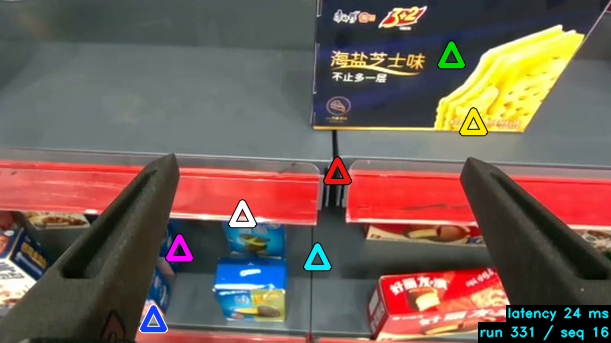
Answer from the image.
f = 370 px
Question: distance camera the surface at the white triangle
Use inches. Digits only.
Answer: 10.6

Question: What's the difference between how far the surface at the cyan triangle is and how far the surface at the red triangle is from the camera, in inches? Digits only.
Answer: 15.1

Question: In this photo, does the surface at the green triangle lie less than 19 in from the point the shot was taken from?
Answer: Yes

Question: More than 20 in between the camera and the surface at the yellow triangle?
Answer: No

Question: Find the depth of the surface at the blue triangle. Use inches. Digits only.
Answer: 22.4

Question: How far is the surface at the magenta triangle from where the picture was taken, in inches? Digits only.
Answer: 25.4

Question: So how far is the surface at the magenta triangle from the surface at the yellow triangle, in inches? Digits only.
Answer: 21.2

